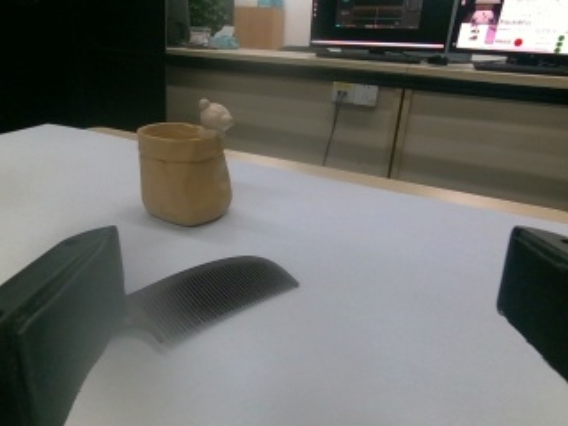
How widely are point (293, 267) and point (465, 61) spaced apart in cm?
158.9

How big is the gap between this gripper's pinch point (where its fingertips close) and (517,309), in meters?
0.055

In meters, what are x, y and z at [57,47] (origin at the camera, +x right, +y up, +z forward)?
(-0.818, 0.600, 1.363)

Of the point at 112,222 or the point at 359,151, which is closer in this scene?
the point at 112,222

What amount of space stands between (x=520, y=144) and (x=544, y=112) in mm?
117

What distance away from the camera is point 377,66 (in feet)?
4.528

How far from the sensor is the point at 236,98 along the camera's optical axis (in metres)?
1.695

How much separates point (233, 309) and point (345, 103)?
1385 millimetres

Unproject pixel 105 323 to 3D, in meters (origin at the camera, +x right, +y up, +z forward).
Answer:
(-0.037, -0.023, 0.080)

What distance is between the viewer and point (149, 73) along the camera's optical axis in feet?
4.501

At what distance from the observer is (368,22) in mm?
1699

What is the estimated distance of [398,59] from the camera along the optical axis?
5.008 ft

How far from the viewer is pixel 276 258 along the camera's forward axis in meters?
0.300

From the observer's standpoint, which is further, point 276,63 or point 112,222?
point 276,63

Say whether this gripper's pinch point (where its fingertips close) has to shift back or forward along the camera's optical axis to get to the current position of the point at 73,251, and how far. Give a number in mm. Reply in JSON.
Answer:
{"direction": "back", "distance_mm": 38}

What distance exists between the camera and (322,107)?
5.101 feet

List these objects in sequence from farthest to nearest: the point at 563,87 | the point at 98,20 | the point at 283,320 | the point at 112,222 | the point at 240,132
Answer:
the point at 240,132
the point at 98,20
the point at 563,87
the point at 112,222
the point at 283,320

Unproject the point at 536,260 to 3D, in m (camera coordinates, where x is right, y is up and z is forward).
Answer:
(0.050, -0.009, 0.078)

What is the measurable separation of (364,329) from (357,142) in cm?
139.4

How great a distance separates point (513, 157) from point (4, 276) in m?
1.484

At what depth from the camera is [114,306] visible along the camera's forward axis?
84mm

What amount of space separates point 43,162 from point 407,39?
1600 mm

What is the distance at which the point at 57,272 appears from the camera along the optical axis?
0.067 meters

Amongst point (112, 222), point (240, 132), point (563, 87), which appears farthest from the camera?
point (240, 132)

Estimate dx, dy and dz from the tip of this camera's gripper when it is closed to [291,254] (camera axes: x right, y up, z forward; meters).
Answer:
(0.000, -0.027, 0.194)

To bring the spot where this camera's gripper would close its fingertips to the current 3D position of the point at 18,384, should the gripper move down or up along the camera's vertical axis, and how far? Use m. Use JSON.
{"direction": "down", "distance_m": 0.018}

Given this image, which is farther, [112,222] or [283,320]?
[112,222]
